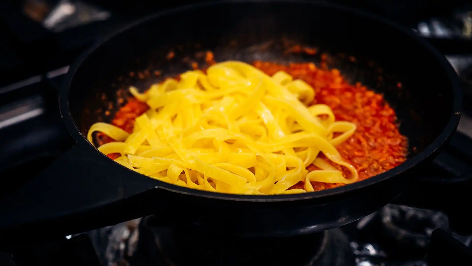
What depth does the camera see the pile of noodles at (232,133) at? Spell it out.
fourteen inches
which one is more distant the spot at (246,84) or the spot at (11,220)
the spot at (246,84)
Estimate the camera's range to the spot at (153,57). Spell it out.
seventeen inches
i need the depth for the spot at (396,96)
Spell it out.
sixteen inches
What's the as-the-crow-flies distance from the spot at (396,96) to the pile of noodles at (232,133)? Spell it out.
five inches
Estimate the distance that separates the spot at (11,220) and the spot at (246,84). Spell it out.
seven inches
